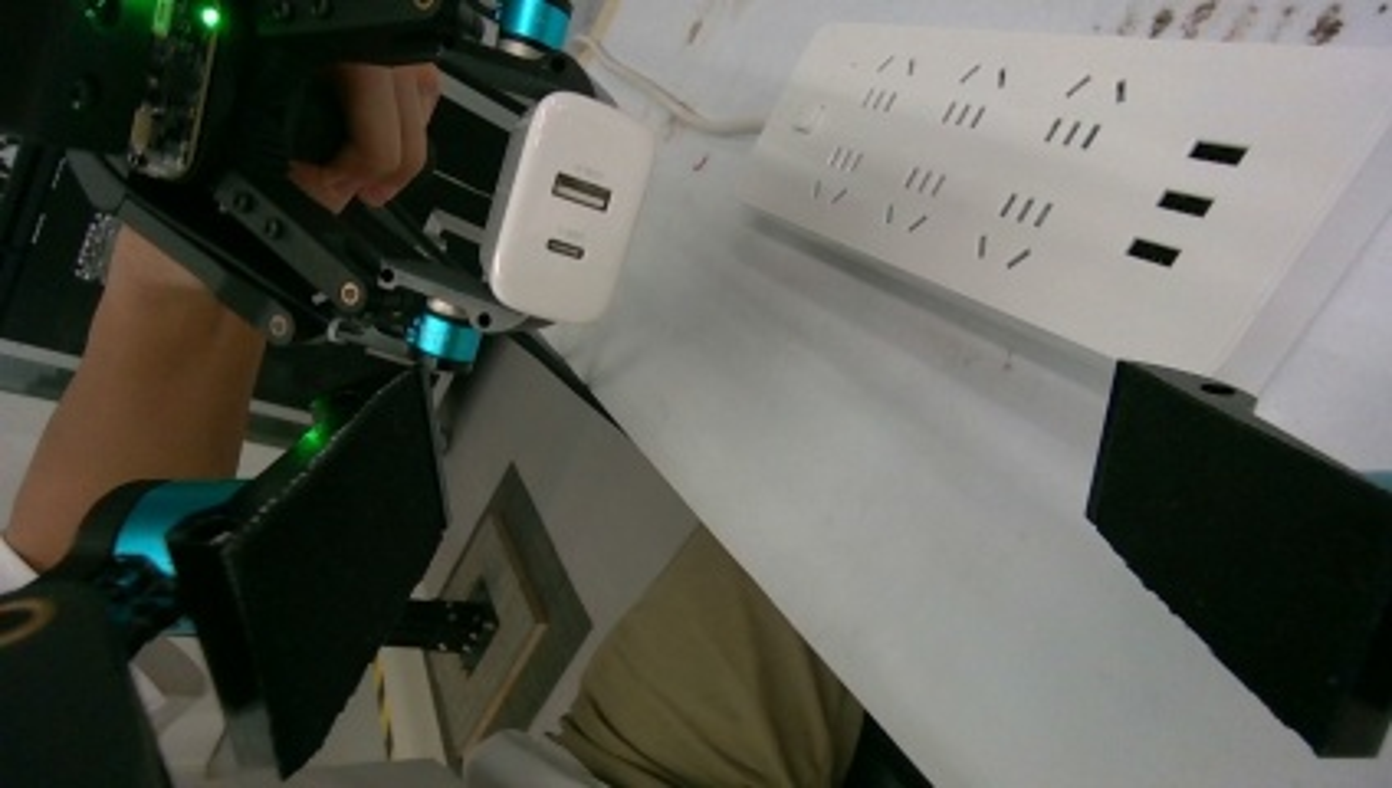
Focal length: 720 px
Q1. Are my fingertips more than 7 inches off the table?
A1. no

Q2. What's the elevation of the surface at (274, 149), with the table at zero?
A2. about 7.9 inches

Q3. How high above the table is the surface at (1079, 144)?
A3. about 1.1 inches

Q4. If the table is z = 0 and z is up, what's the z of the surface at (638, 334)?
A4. about 0.0 inches

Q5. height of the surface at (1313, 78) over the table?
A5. about 1.2 inches

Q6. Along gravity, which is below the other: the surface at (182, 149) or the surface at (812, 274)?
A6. the surface at (812, 274)

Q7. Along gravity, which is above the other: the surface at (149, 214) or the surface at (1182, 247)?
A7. the surface at (149, 214)

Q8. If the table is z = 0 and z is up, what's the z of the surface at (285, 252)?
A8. about 7.6 inches

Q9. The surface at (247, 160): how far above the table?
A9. about 8.1 inches

